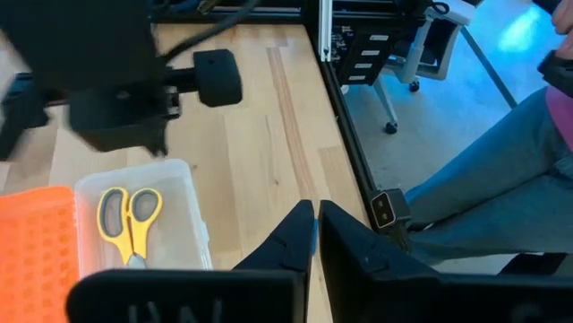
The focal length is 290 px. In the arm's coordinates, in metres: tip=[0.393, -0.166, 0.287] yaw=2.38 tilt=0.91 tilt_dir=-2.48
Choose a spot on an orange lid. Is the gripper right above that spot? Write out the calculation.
Orange lid: at (38, 240)
Going straight down, the gripper lands at: (255, 301)
Gap right in the picture: about -0.257 m
Gap up in the picture: about 0.058 m
Picture right, in the arm's axes = (cos(yaw), sin(yaw)) = (cos(2.38), sin(2.38)) = (-0.724, 0.690)
Picture up, in the arm's axes = (-sin(yaw), cos(yaw)) = (-0.690, -0.724)
Move = gap right * picture right + gap up * picture up = -0.257 * (-0.724, 0.690) + 0.058 * (-0.690, -0.724) = (0.146, -0.219) m
Target = tip + move = (0.393, -0.166) + (0.146, -0.219) = (0.539, -0.385) m
Distance to move = sqrt(0.146^2 + (-0.219)^2) = 0.263 m
Lined up (within 0.02 m)? 0.263 >= 0.02, so no
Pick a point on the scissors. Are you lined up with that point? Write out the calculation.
Scissors: at (128, 213)
Going straight down, the gripper lands at: (255, 301)
Gap right in the picture: about -0.167 m
Gap up in the picture: about 0.095 m
Picture right, in the arm's axes = (cos(yaw), sin(yaw)) = (cos(2.38), sin(2.38)) = (-0.724, 0.690)
Picture up, in the arm's axes = (-sin(yaw), cos(yaw)) = (-0.690, -0.724)
Move = gap right * picture right + gap up * picture up = -0.167 * (-0.724, 0.690) + 0.095 * (-0.690, -0.724) = (0.055, -0.184) m
Target = tip + move = (0.393, -0.166) + (0.055, -0.184) = (0.448, -0.350) m
Distance to move = sqrt(0.055^2 + (-0.184)^2) = 0.192 m
Lined up (within 0.02 m)? 0.192 >= 0.02, so no
